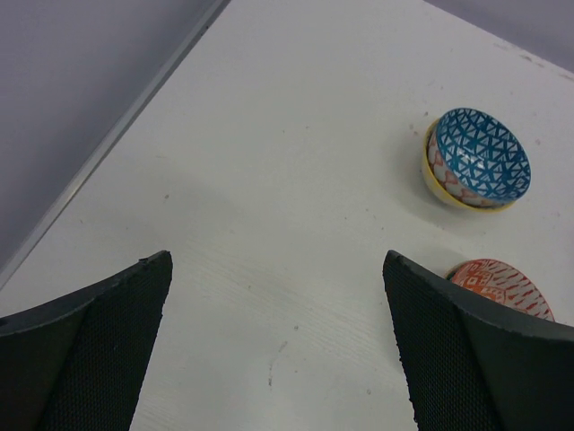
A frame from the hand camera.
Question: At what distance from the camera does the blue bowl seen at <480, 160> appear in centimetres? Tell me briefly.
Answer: The depth is 41.6 centimetres.

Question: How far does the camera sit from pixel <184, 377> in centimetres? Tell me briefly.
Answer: Close to 31.8 centimetres.

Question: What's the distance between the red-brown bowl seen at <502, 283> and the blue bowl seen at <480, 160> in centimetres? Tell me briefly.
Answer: Roughly 15.2 centimetres in a straight line.

